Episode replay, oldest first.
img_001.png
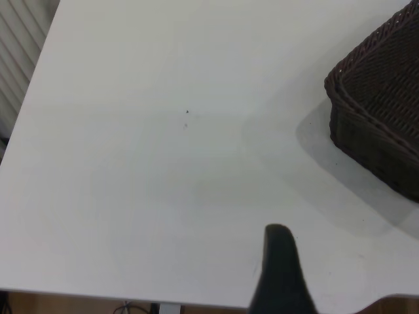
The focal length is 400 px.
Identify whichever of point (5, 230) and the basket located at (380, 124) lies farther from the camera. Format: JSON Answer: {"answer": "point (5, 230)"}
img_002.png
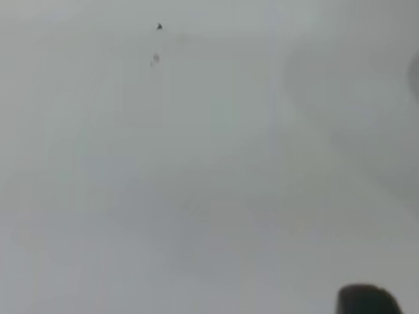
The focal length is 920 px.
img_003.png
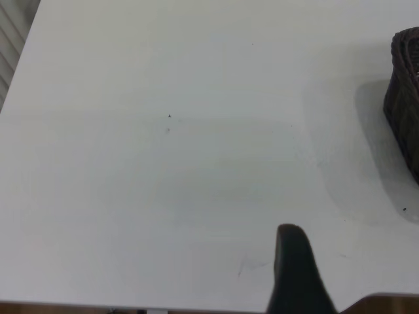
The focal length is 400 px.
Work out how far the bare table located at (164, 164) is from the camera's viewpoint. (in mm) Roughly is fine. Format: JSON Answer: {"answer_mm": 477}
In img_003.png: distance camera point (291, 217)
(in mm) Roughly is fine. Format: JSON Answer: {"answer_mm": 445}
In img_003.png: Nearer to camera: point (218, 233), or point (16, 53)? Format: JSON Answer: {"answer": "point (218, 233)"}
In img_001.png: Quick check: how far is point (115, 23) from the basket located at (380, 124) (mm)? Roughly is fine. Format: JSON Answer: {"answer_mm": 397}
